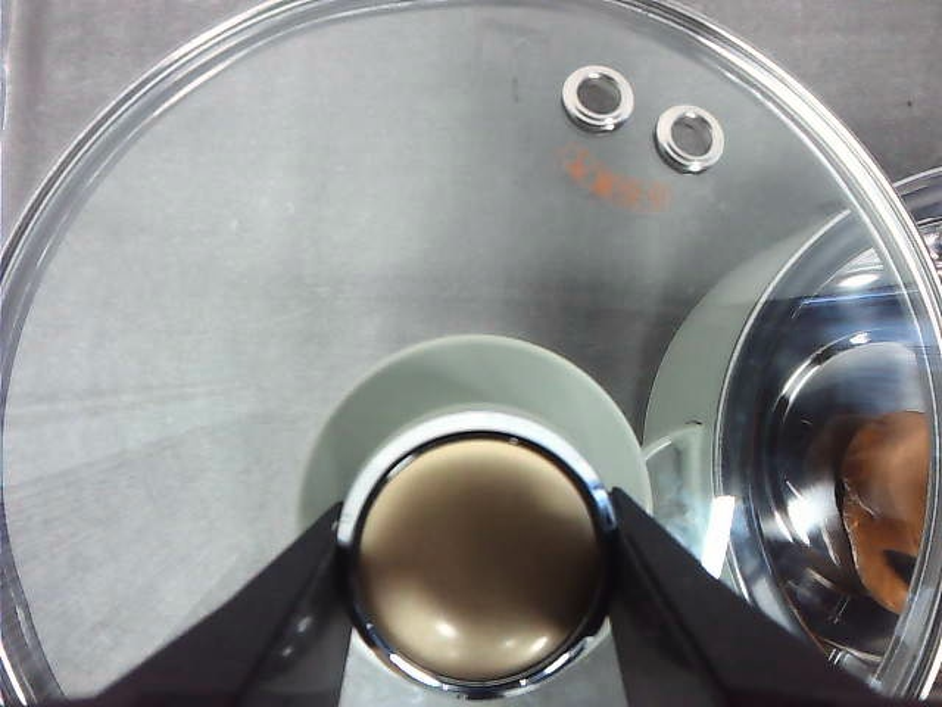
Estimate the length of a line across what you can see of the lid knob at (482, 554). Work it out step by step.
Physical span: about 4.3 cm
Opposite edges: (336, 542), (609, 566)
Span in pixels = sqrt((609 - 336)^2 + (566 - 542)^2) = 274 px
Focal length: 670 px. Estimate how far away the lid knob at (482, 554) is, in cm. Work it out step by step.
Depth = focal length * physical span / span in pixels = 670 * 4.3 / 274 = 10.5 cm
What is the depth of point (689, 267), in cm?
40.2
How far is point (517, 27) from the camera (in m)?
0.429
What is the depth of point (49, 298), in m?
0.421
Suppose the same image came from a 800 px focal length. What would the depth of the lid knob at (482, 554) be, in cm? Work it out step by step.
Depth = focal length * physical span / span in pixels = 800 * 4.3 / 274 = 12.6 cm
